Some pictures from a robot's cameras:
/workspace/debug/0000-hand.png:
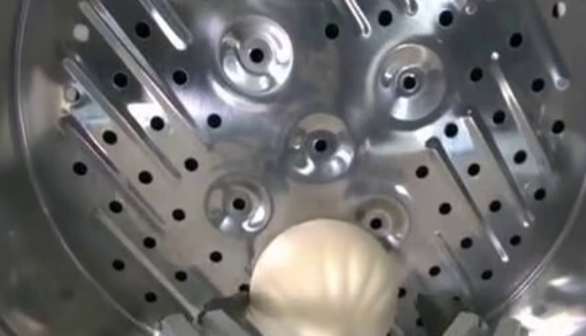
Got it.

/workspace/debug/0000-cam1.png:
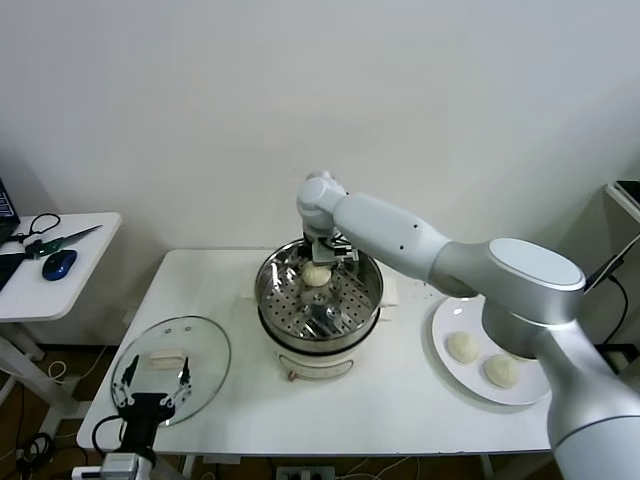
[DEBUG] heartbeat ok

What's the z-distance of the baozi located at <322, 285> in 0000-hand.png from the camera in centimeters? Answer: 22.2cm.
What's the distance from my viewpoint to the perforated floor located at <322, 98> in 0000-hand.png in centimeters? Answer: 21.1cm.
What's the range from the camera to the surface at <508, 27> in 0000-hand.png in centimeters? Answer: 20.5cm.
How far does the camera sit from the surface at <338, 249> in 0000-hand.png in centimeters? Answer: 22.6cm.
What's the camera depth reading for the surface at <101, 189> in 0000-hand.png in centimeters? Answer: 22.1cm.
